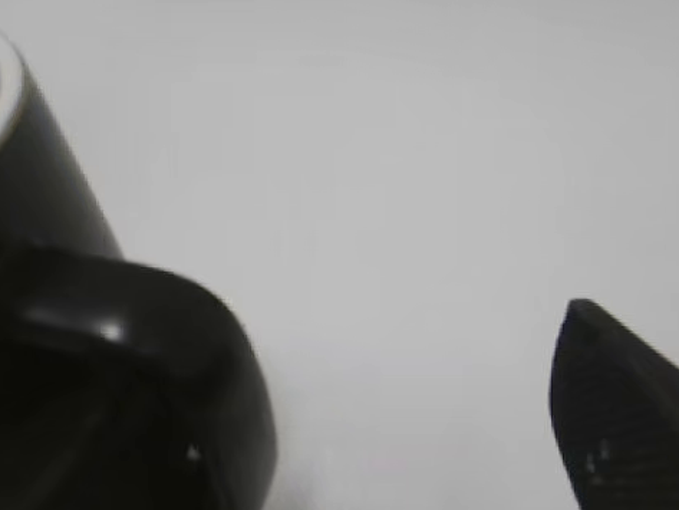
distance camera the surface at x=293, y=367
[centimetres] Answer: 17 centimetres
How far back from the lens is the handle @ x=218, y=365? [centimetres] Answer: 9 centimetres
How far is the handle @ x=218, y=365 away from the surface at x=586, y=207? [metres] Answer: 0.14 metres
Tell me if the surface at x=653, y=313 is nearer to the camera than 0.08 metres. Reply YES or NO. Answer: NO
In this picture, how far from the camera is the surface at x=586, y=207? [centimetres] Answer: 20 centimetres
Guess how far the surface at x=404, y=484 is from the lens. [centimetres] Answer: 15 centimetres
